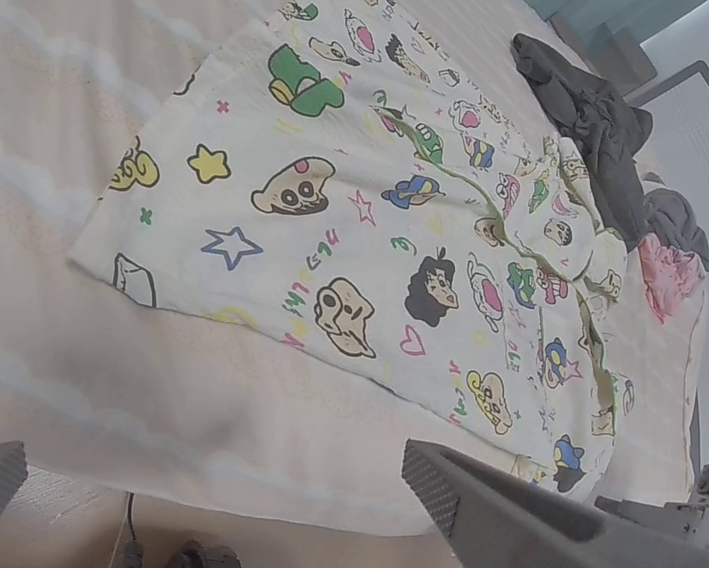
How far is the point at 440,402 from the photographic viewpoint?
0.862 feet

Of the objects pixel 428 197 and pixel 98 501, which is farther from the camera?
pixel 98 501

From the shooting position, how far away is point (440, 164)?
1.137ft

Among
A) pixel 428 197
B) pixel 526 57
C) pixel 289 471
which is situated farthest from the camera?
pixel 526 57

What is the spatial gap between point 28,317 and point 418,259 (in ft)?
0.771

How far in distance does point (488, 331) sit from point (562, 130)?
0.571m

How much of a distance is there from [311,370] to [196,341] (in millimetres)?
62

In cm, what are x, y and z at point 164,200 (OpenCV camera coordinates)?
(-8.5, -3.8, 16.7)

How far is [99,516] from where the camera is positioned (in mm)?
435

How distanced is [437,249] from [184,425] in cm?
21.1

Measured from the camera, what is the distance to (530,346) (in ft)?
1.181

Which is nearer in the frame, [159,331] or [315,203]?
[159,331]

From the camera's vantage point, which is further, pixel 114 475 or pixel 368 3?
pixel 368 3

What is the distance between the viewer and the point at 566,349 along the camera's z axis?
1.330ft

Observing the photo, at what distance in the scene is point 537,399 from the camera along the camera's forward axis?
333 mm

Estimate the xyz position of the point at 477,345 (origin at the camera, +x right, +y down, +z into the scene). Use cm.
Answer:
(9.1, 4.4, 30.4)

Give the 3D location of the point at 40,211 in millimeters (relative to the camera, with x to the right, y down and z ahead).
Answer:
(-127, -29, 129)

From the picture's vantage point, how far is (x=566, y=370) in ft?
1.302

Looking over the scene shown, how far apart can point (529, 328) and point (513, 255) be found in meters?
0.069

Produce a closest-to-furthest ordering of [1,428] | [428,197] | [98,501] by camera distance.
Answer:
[1,428]
[428,197]
[98,501]

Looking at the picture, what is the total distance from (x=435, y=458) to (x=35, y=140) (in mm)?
190

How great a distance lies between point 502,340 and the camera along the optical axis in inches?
12.91

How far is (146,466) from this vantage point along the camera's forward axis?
16.0cm
